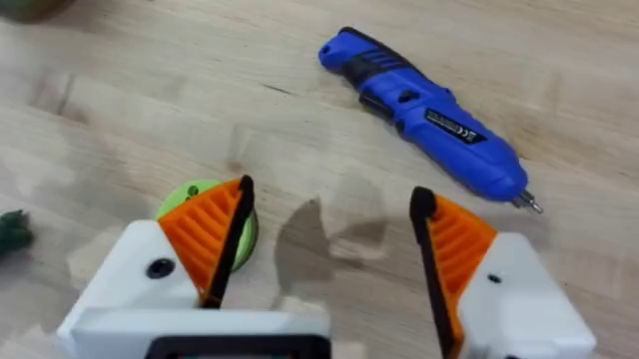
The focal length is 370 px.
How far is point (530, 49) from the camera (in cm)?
33.3
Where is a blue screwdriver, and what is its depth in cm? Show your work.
Position in the image: (400, 95)
Edges: (333, 38), (534, 200)
Size in pixels = sqrt((534 - 333)^2 + (200 - 38)^2) = 258 px
Real size: about 21.9 cm
Distance from the camera = focal length * real size / size in pixels = 370 * 21.9 / 258 = 31.4 cm
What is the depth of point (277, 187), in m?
0.336
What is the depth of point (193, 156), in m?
0.350
